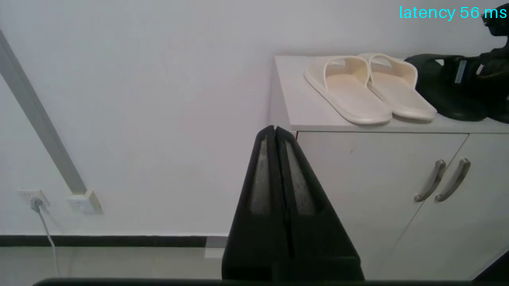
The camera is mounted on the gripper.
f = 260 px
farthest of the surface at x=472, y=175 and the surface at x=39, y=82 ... The surface at x=39, y=82
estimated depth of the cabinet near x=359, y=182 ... 33.3 centimeters
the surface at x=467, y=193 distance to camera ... 36.1 centimeters
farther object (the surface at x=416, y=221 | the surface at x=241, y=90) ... The surface at x=241, y=90
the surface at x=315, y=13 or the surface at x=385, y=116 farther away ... The surface at x=315, y=13
